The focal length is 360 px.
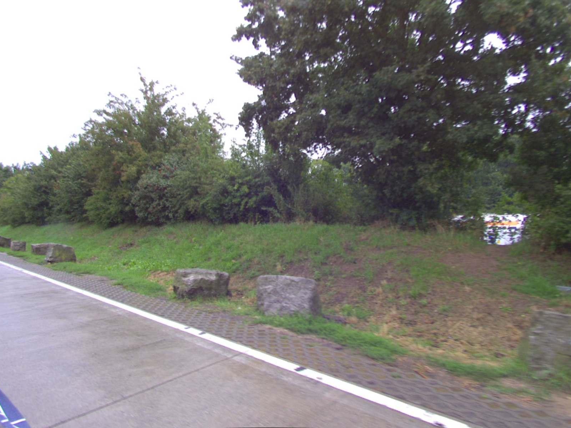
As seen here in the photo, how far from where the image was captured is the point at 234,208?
12.5 meters

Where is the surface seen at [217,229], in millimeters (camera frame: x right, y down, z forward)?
(-2366, 528, 12346)

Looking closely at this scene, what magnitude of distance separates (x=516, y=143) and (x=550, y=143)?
77cm

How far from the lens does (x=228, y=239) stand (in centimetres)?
1114

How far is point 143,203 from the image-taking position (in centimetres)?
1508

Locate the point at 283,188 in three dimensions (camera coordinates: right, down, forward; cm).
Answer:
(-9, -92, 1295)

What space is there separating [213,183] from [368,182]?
5.64 m

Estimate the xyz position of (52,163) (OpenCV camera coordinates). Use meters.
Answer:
(-16.68, -3.49, 24.78)

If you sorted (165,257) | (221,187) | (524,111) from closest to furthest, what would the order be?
(524,111), (165,257), (221,187)

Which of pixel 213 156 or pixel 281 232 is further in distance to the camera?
pixel 213 156

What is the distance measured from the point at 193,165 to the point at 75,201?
10.1 metres

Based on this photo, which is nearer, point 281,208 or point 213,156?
point 281,208

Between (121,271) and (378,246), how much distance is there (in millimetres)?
7440

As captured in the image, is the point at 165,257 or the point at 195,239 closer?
the point at 165,257

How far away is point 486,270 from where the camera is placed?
6619 millimetres

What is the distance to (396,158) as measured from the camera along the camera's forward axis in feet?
30.8

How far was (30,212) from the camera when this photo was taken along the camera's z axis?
82.9ft

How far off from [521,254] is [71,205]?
853 inches

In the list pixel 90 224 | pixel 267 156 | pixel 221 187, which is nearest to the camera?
pixel 221 187

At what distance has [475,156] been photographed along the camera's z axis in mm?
9254

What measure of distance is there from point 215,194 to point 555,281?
9.35 meters

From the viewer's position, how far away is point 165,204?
1520 cm

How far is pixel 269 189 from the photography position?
12.6m
